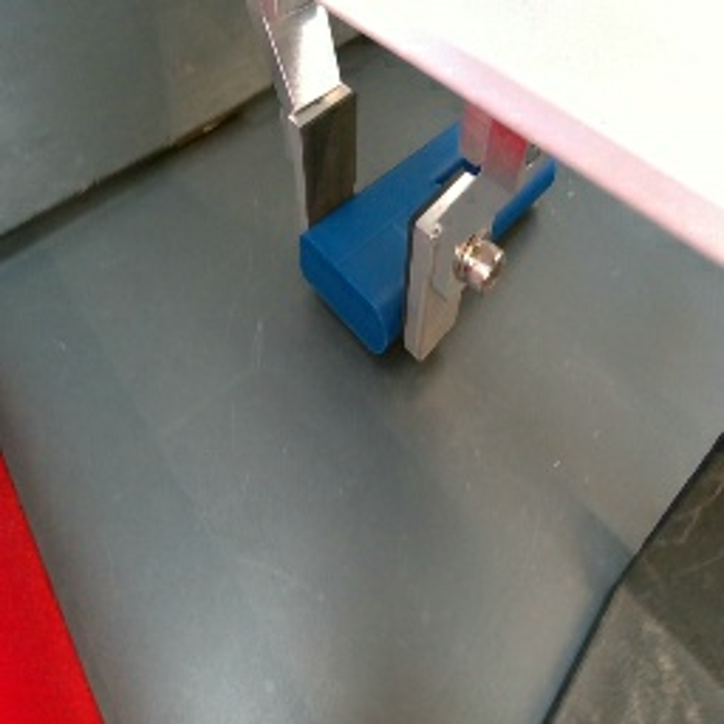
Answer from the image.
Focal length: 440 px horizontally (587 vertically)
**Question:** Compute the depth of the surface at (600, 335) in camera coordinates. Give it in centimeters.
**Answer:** 15.3

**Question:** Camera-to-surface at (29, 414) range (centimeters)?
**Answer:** 13.8

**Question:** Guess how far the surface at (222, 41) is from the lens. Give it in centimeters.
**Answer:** 20.3

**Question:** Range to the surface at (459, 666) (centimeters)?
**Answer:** 10.5

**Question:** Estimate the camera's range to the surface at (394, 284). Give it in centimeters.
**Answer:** 13.1

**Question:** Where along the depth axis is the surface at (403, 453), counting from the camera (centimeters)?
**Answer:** 13.1

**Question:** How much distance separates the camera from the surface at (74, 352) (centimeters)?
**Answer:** 14.9

